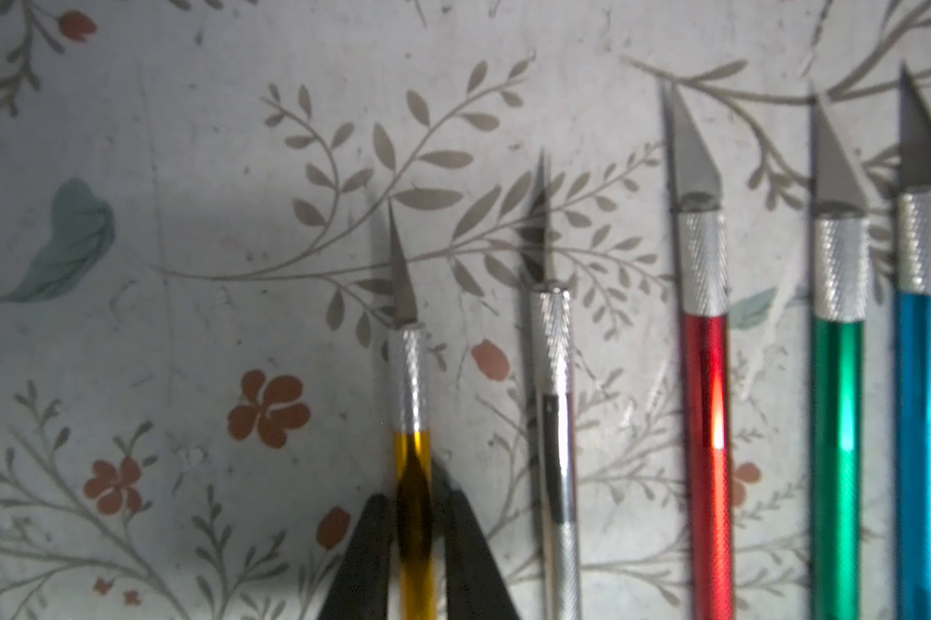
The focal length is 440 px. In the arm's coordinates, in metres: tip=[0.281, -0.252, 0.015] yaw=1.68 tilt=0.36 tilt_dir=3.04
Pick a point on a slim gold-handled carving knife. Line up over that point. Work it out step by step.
Slim gold-handled carving knife: pixel (408, 402)
Going straight down, the gripper lands at: (412, 513)
Error right in the image ≈ -0.001 m
Error up in the image ≈ 0.024 m
Image right, in the arm's axes = (cos(yaw), sin(yaw)) = (cos(1.68), sin(1.68)) = (-0.109, 0.994)
Image up, in the arm's axes = (-sin(yaw), cos(yaw)) = (-0.994, -0.109)
Move = error right × image right + error up × image up = -0.001 × (-0.109, 0.994) + 0.024 × (-0.994, -0.109) = (-0.024, -0.004) m
Goal = tip + move = (0.281, -0.252) + (-0.024, -0.004) = (0.257, -0.256) m
Distance to move = √((-0.024)² + (-0.004)²) = 0.024 m
Already lined up (within 0.02 m)? 0.024 ≥ 0.02, so no
